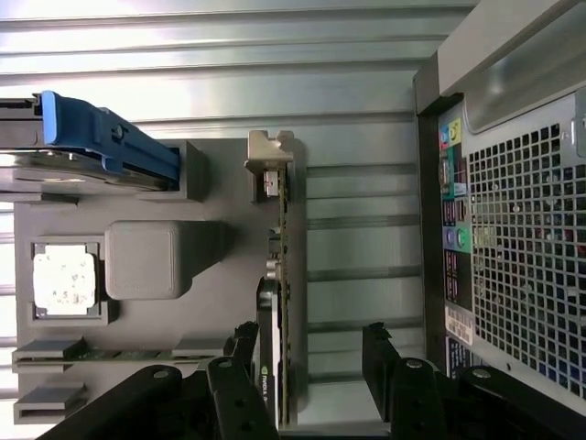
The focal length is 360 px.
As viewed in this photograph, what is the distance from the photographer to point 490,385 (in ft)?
0.303

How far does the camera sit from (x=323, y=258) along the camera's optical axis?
0.280 m

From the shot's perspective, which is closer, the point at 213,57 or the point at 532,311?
the point at 532,311

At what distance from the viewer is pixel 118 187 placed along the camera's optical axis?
199 mm

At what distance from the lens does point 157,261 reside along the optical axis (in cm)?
13.0

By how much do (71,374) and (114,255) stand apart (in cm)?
20.1

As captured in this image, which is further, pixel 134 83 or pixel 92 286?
pixel 134 83

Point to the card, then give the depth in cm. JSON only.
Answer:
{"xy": [282, 276], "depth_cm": 19.9}

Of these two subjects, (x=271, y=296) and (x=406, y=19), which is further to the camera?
(x=406, y=19)

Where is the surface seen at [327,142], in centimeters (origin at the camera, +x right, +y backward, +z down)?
(2.7, -27.7, -6.3)

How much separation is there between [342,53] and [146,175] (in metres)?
0.179

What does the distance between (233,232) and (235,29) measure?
6.12 inches

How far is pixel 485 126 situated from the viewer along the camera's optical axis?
199mm

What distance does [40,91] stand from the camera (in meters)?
0.276

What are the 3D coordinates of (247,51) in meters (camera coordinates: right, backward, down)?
(-0.034, -0.275, -0.133)

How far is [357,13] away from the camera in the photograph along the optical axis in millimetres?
275

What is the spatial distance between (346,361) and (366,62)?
23.2cm

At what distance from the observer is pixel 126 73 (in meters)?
0.275
